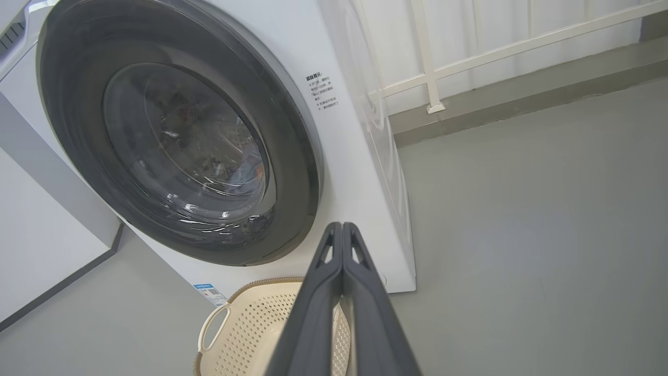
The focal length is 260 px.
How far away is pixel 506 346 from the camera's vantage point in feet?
1.326

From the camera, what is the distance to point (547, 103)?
93.7cm

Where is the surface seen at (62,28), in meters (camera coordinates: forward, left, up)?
(0.279, 0.329, 0.192)

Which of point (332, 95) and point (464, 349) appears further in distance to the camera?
point (464, 349)

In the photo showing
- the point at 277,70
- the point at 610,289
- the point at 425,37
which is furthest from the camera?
the point at 425,37

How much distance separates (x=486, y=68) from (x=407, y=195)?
66.9cm

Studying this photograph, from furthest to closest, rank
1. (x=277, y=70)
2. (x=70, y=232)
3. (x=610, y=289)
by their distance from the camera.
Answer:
(x=70, y=232), (x=610, y=289), (x=277, y=70)

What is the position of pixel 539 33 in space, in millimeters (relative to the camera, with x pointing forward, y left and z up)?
(876, -723, 554)

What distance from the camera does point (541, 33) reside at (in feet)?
2.872

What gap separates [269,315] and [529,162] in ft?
2.717

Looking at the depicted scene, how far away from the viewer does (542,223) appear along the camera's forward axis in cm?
56.0

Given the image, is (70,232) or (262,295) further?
(70,232)

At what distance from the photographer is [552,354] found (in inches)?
14.62

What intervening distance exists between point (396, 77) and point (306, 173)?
83.1 centimetres

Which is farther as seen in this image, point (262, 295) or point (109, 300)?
point (109, 300)

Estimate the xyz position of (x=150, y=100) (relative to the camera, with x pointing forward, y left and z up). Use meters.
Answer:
(0.412, 0.309, 0.146)

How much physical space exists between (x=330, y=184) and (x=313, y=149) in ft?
0.287

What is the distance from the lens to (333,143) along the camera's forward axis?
0.361 m

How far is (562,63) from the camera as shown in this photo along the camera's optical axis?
959 millimetres

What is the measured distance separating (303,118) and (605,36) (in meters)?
1.262

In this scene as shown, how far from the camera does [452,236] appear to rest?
0.628 metres

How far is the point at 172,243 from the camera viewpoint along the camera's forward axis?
50.5 cm

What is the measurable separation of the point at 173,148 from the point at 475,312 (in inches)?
25.44
